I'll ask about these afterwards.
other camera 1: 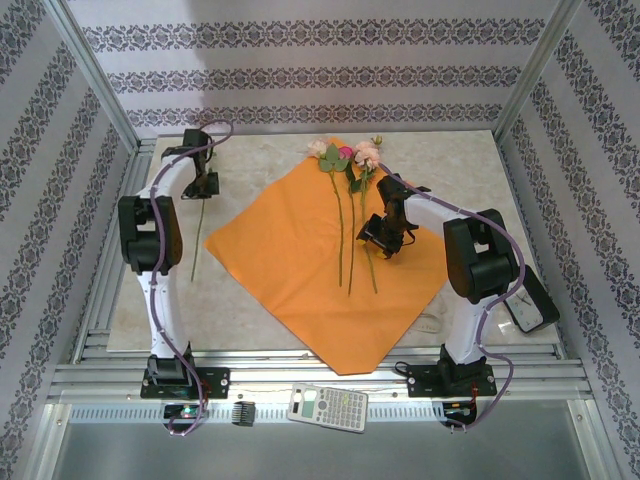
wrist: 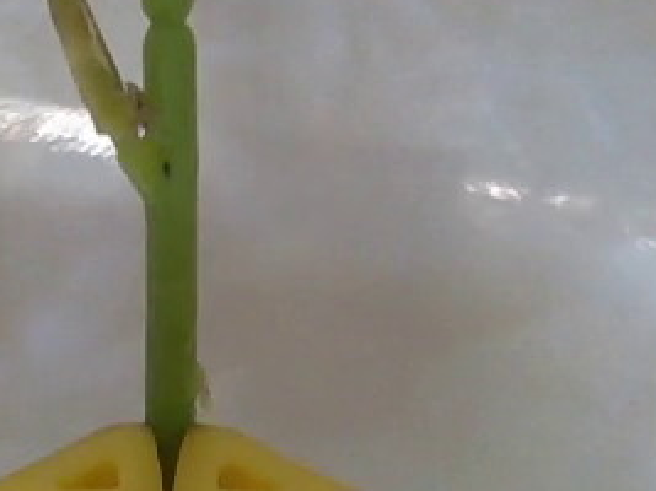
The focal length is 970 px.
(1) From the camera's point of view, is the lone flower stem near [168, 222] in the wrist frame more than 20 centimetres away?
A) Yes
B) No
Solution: B) No
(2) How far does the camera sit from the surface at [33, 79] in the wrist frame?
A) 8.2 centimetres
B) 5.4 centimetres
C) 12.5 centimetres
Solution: C) 12.5 centimetres
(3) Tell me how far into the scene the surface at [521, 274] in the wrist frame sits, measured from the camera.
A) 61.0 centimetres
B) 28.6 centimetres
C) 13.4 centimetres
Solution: C) 13.4 centimetres
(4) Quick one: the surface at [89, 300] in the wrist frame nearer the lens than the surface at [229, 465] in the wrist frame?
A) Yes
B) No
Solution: B) No
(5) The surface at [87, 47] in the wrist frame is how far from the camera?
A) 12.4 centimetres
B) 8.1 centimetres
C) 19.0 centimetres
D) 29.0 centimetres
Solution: A) 12.4 centimetres
